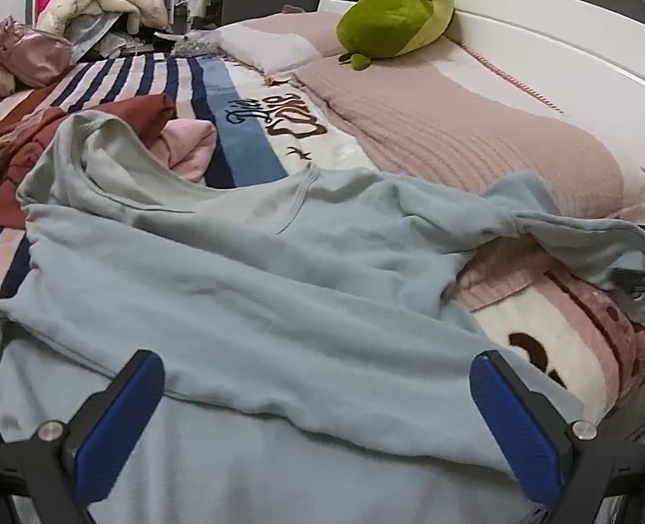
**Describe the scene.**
A light blue long-sleeved garment is laid out across a bed, with two gripper fingers in the foreground. Behind it are striped and patterned bedding, pink and white pillows, and a green plush object near a white headboard. Dark red and pink fabric lies to the left, with more clutter in the back corner.

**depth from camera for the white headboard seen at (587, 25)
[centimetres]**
45.5

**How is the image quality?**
Evenly lit, slightly soft

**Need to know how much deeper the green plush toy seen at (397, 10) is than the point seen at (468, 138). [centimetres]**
20.6

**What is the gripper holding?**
The gripper in the foreground is open and holds nothing between its fingers.

